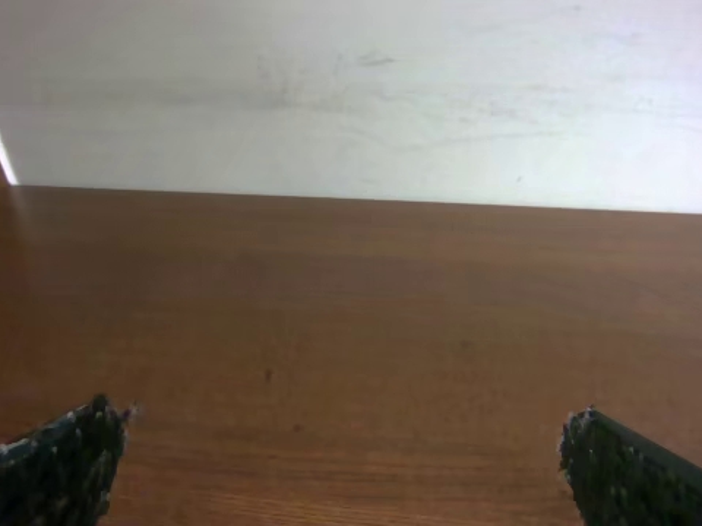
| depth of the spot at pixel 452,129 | 574 millimeters. |
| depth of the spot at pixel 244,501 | 264 millimeters. |
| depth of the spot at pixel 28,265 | 484 millimeters. |
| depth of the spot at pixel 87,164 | 642 millimeters. |
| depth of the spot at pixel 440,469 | 282 millimeters. |
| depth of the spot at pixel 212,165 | 626 millimeters. |
